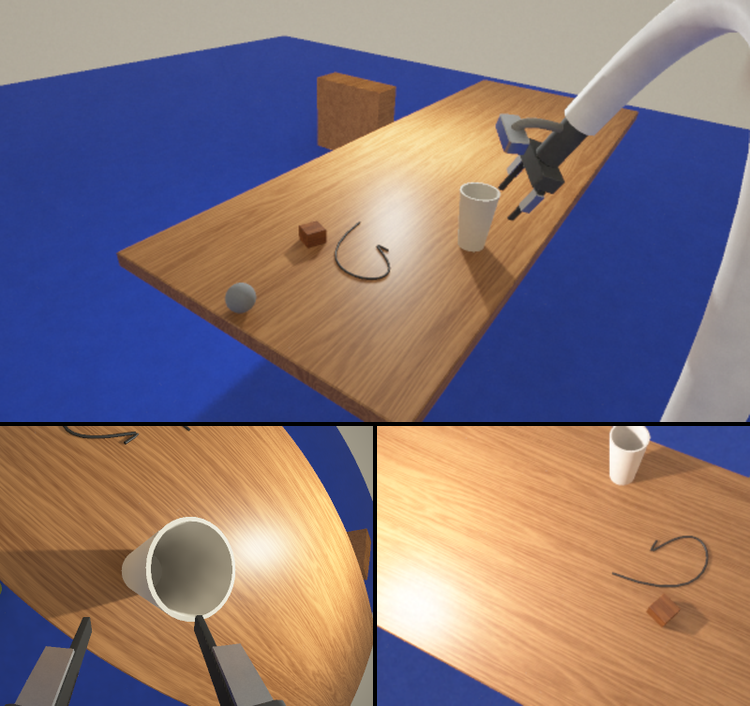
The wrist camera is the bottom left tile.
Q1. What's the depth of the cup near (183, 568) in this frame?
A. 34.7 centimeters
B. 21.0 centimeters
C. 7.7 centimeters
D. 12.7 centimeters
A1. B. 21.0 centimeters

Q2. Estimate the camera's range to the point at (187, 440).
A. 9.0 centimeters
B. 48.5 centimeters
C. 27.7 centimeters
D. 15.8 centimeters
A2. C. 27.7 centimeters

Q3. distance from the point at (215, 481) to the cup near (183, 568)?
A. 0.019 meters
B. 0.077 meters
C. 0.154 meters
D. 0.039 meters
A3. C. 0.154 meters

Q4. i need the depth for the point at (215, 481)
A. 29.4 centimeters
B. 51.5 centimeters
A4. A. 29.4 centimeters

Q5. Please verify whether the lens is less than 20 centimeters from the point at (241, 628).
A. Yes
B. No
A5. B. No

